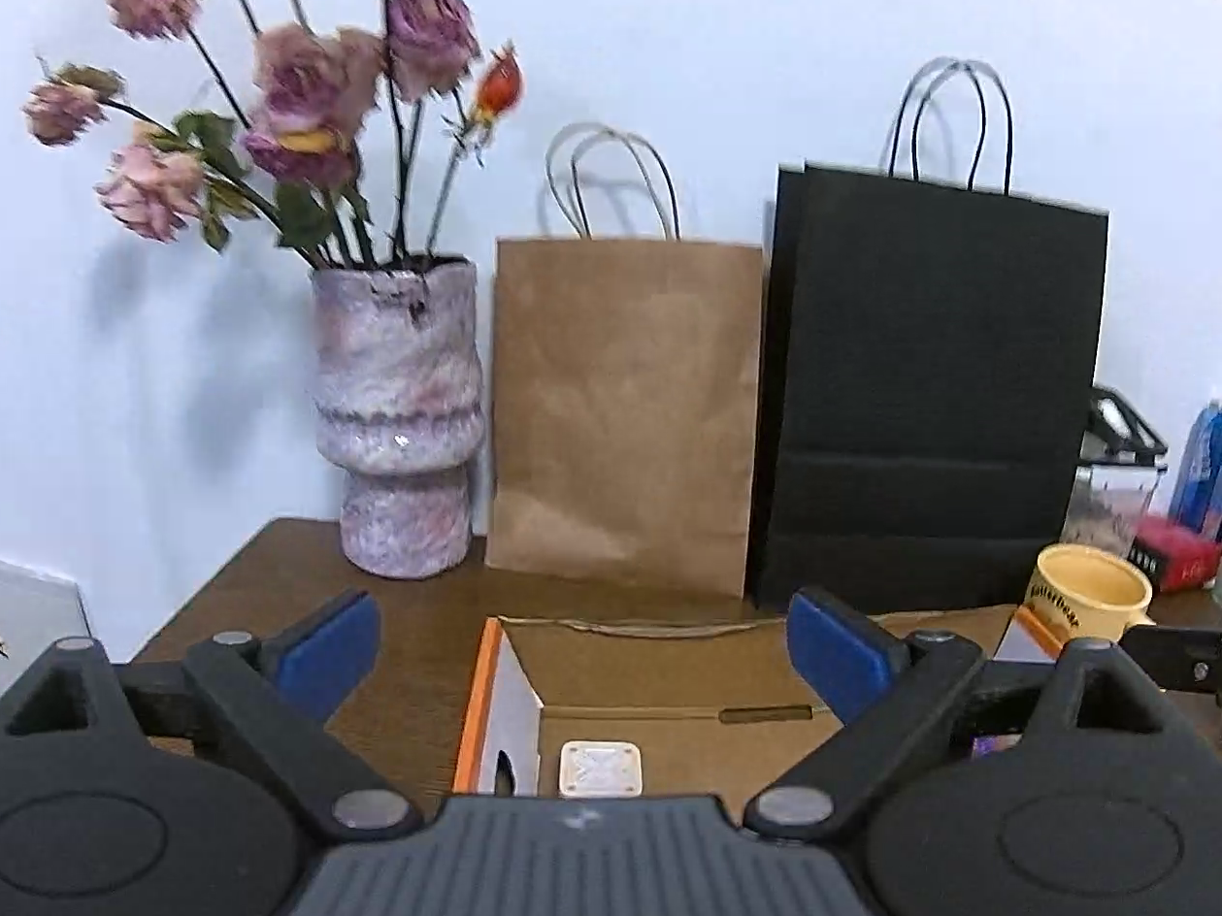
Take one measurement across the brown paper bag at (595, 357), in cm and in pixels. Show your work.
Real size ≈ 20.4 cm
Edges: (493, 351), (758, 367)
Apparent size = √((758 - 493)² + (367 - 351)²) = 265 px
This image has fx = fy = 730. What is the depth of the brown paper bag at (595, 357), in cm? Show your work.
Distance from the camera = focal length · real size / apparent size = 730 · 20.4 / 265 = 56.2 cm
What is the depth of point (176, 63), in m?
0.544
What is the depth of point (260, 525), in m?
0.675
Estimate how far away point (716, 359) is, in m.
0.521
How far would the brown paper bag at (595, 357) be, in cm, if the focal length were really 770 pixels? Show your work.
Distance from the camera = focal length · real size / apparent size = 770 · 20.4 / 265 = 59.3 cm
